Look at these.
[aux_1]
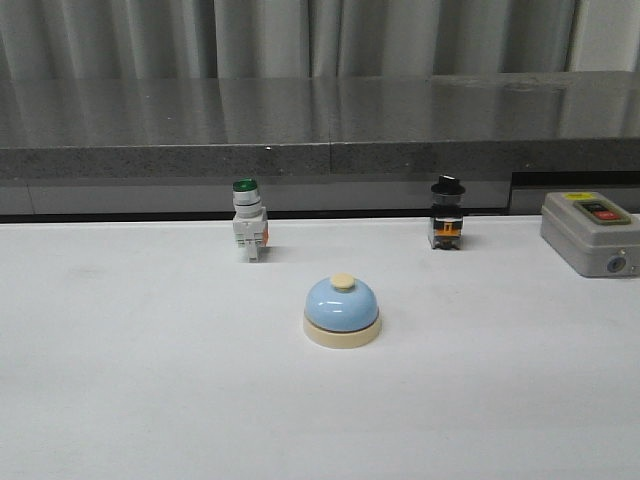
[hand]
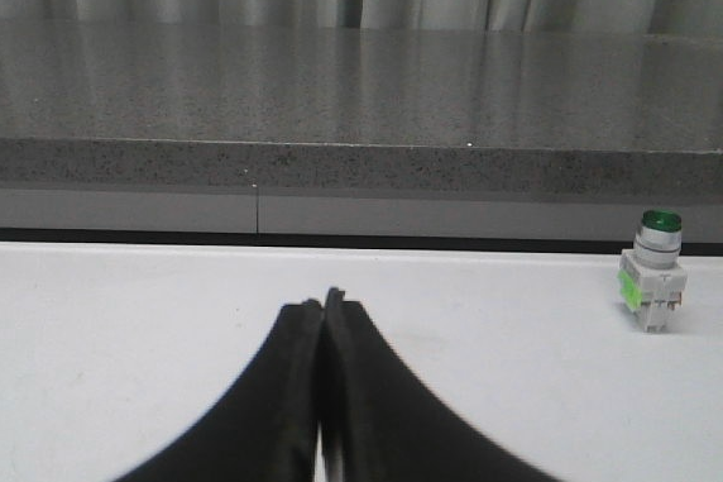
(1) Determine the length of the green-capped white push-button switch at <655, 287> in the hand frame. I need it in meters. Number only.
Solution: 0.086
